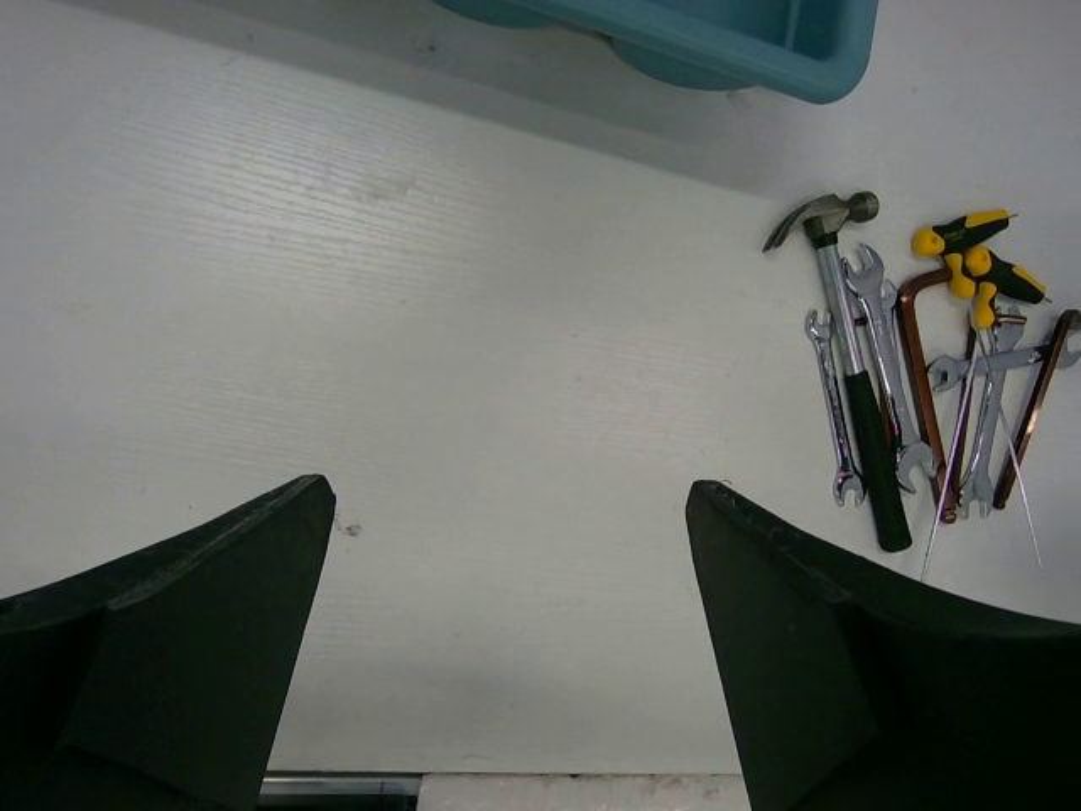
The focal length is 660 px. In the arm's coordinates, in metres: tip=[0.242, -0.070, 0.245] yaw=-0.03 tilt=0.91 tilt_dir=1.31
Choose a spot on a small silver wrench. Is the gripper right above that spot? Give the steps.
Small silver wrench: at (914, 451)
Spot straight below the gripper: (410, 444)
Error right in the image ≈ 0.339 m
Error up in the image ≈ -0.008 m
Image right, in the arm's axes = (cos(yaw), sin(yaw)) = (cos(-0.03), sin(-0.03)) = (1.000, -0.030)
Image up, in the arm's axes = (-sin(yaw), cos(yaw)) = (0.030, 1.000)
Move = error right × image right + error up × image up = 0.339 × (1.000, -0.030) + (-0.008) × (0.030, 1.000) = (0.339, -0.018) m
Goal = tip + move = (0.242, -0.070) + (0.339, -0.018) = (0.581, -0.088) m
Length of the move = √(0.339² + (-0.018)²) = 0.339 m
Lined up (within 0.02 m)? 0.339 ≥ 0.02, so no
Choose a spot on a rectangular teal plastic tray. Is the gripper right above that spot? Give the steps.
Rectangular teal plastic tray: at (804, 49)
Spot straight below the gripper: (410, 444)
Error right in the image ≈ 0.203 m
Error up in the image ≈ 0.215 m
Image right, in the arm's axes = (cos(yaw), sin(yaw)) = (cos(-0.03), sin(-0.03)) = (1.000, -0.030)
Image up, in the arm's axes = (-sin(yaw), cos(yaw)) = (0.030, 1.000)
Move = error right × image right + error up × image up = 0.203 × (1.000, -0.030) + 0.215 × (0.030, 1.000) = (0.209, 0.209) m
Goal = tip + move = (0.242, -0.070) + (0.209, 0.209) = (0.451, 0.139) m
Length of the move = √(0.209² + 0.209²) = 0.296 m
Lined up (within 0.02 m)? 0.296 ≥ 0.02, so no
